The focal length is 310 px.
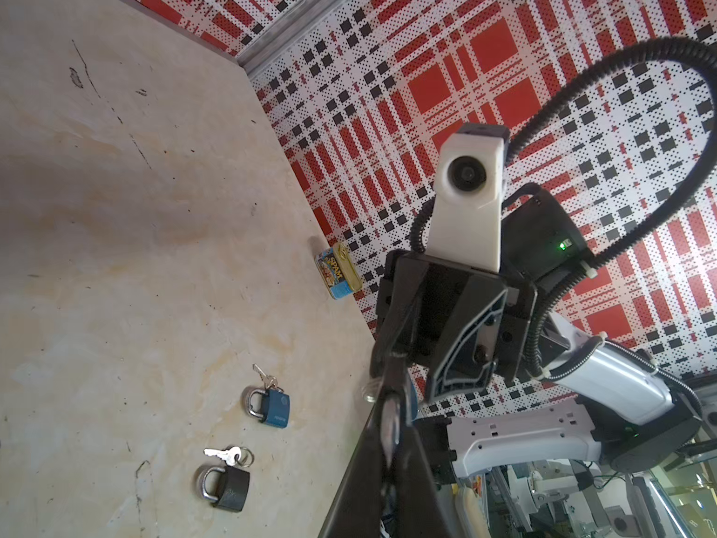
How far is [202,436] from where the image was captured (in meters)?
0.324

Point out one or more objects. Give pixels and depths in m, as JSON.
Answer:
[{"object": "Spam can", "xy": [338, 271], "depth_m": 0.629}]

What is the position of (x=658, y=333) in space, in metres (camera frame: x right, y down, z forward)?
(0.633, 0.127, 0.607)

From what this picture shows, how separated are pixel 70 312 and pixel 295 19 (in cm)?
66.8

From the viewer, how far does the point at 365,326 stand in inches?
28.31

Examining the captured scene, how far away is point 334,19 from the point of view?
2.226 feet

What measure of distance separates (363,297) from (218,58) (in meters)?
0.551

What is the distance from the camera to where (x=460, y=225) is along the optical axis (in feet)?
0.637

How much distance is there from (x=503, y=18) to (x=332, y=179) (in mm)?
457

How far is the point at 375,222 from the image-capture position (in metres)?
0.747

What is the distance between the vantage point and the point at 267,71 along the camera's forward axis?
0.749 meters

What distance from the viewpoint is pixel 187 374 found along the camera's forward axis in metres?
0.336

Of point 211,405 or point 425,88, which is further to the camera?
point 425,88

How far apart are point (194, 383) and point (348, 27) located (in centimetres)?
69.4

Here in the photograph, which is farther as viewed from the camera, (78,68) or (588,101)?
(588,101)

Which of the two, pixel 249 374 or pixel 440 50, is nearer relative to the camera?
pixel 249 374

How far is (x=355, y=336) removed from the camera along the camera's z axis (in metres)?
0.666

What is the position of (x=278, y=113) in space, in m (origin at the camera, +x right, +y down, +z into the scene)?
(-0.184, -0.342, 0.763)
